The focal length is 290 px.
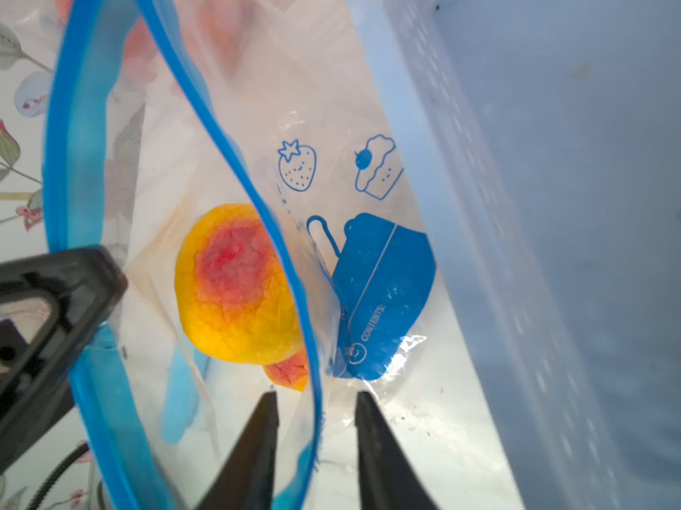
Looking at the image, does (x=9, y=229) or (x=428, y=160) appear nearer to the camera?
(x=428, y=160)

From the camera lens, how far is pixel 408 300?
6.57 inches

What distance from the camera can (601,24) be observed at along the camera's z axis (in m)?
0.129

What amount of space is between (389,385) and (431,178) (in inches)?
5.32

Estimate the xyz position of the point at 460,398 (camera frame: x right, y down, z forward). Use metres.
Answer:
(0.062, 0.070, 0.162)

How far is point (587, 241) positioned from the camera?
0.132 m

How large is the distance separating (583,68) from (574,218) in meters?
0.060

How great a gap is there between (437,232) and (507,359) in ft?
0.113

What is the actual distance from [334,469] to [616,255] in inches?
7.68

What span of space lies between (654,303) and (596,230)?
0.030 meters

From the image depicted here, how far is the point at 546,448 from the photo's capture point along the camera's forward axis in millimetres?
72

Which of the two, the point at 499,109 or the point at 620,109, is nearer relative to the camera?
the point at 620,109

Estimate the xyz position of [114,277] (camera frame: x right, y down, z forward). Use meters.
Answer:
(-0.062, 0.006, 0.075)

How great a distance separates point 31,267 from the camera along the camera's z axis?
6.6 centimetres

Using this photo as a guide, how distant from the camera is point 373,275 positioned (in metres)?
0.171

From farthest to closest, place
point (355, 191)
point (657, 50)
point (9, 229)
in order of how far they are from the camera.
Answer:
point (9, 229) > point (355, 191) > point (657, 50)

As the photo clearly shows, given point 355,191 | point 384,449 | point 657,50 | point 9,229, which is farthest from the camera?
point 9,229

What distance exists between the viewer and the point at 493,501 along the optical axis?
0.506 ft

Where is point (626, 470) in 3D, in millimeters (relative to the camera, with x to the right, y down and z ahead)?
(109, 77, 126)

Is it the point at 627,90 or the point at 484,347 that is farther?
the point at 627,90

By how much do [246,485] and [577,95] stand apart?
7.00 inches

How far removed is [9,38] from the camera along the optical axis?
0.319 metres

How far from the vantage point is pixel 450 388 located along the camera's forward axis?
0.543 feet
